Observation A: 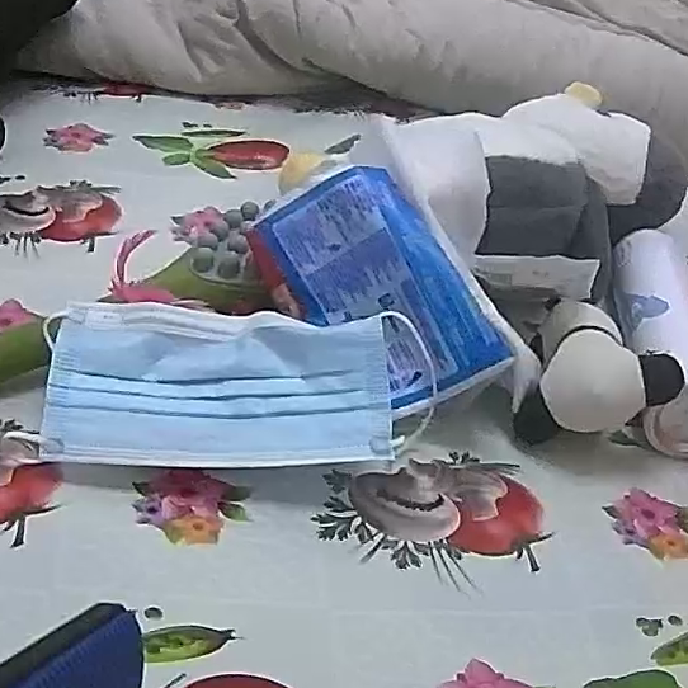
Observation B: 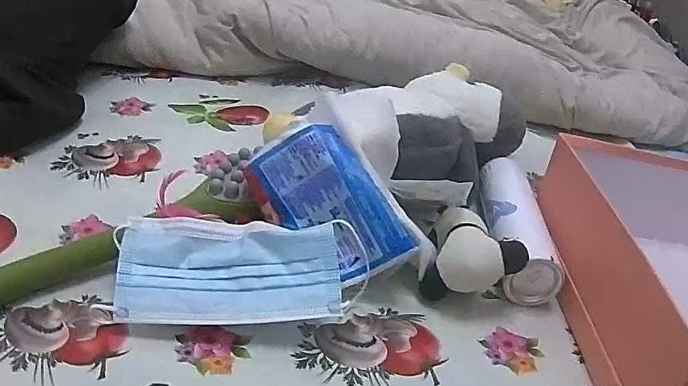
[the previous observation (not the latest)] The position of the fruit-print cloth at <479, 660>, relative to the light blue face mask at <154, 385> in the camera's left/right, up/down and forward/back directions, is 0.168 m right, 0.129 m down and 0.050 m back.
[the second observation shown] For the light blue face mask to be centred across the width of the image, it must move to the right.
